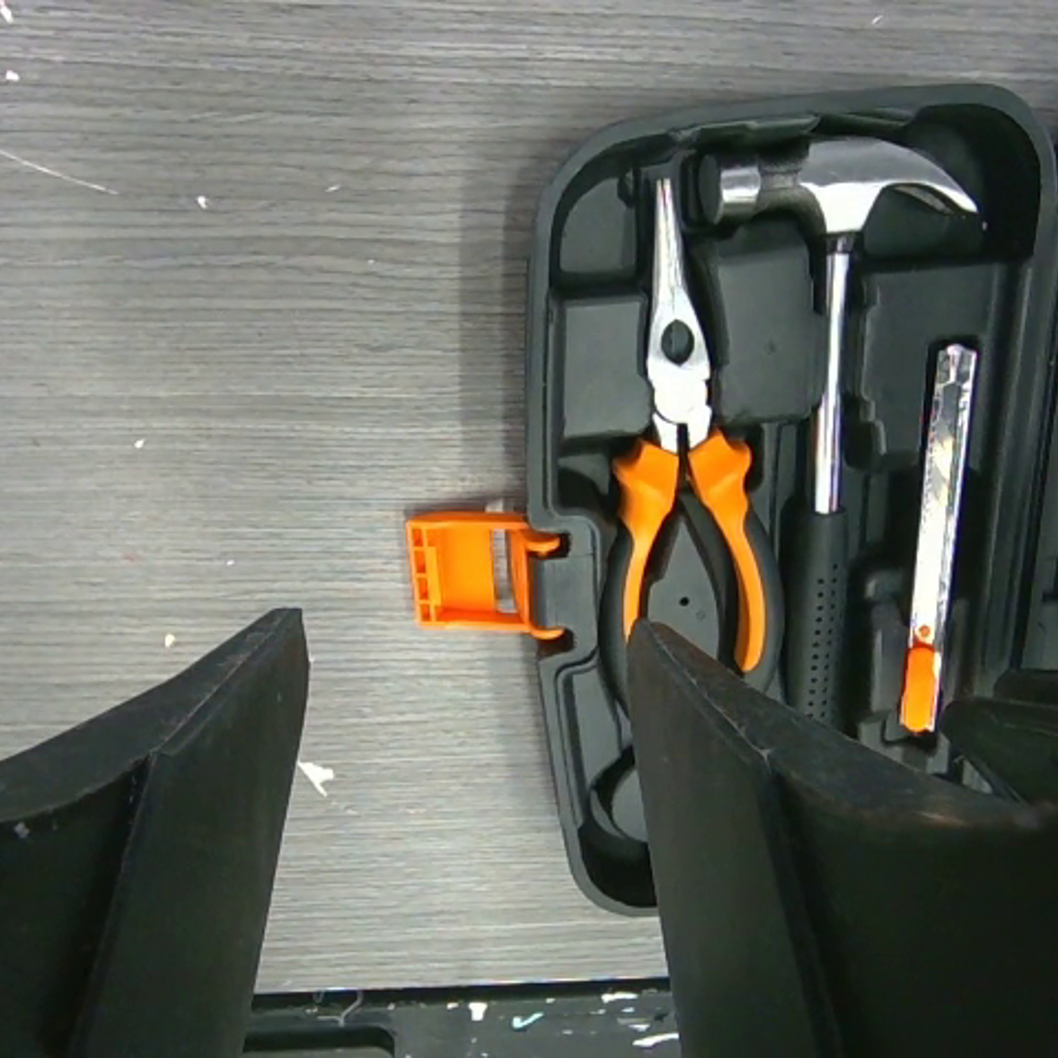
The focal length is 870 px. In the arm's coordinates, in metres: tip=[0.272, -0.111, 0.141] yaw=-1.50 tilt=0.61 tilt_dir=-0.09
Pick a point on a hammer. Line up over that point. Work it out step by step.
Hammer: at (832, 181)
Where the gripper would land: (422, 472)
Gap right in the image ≈ 0.108 m
Gap up in the image ≈ 0.086 m
Image right, in the arm's axes = (cos(yaw), sin(yaw)) = (cos(-1.50), sin(-1.50)) = (0.071, -0.997)
Image up, in the arm's axes = (-sin(yaw), cos(yaw)) = (0.997, 0.071)
Move = gap right · image right + gap up · image up = 0.108 · (0.071, -0.997) + 0.086 · (0.997, 0.071) = (0.093, -0.102) m
New position = tip + move = (0.272, -0.111) + (0.093, -0.102) = (0.365, -0.213) m
Length of the move = √(0.093² + (-0.102)²) = 0.138 m
Already lined up (within 0.02 m)? 0.138 ≥ 0.02, so no
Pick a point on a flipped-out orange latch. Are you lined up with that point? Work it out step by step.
Flipped-out orange latch: at (448, 541)
Where the gripper would land: (422, 472)
Gap right in the image ≈ 0.007 m
Gap up in the image ≈ -0.022 m
Image right, in the arm's axes = (cos(yaw), sin(yaw)) = (cos(-1.50), sin(-1.50)) = (0.071, -0.997)
Image up, in the arm's axes = (-sin(yaw), cos(yaw)) = (0.997, 0.071)
Move = gap right · image right + gap up · image up = 0.007 · (0.071, -0.997) + (-0.022) · (0.997, 0.071) = (-0.021, -0.009) m
New position = tip + move = (0.272, -0.111) + (-0.021, -0.009) = (0.251, -0.120) m
Length of the move = √((-0.021)² + (-0.009)²) = 0.023 m
Lined up (within 0.02 m)? 0.023 ≥ 0.02, so no
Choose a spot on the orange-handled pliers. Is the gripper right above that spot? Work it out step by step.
Orange-handled pliers: at (679, 362)
Where the gripper would land: (422, 472)
Gap right in the image ≈ 0.073 m
Gap up in the image ≈ 0.036 m
Image right, in the arm's axes = (cos(yaw), sin(yaw)) = (cos(-1.50), sin(-1.50)) = (0.071, -0.997)
Image up, in the arm's axes = (-sin(yaw), cos(yaw)) = (0.997, 0.071)
Move = gap right · image right + gap up · image up = 0.073 · (0.071, -0.997) + 0.036 · (0.997, 0.071) = (0.041, -0.070) m
New position = tip + move = (0.272, -0.111) + (0.041, -0.070) = (0.313, -0.181) m
Length of the move = √(0.041² + (-0.070)²) = 0.081 m
Lined up (within 0.02 m)? 0.081 ≥ 0.02, so no
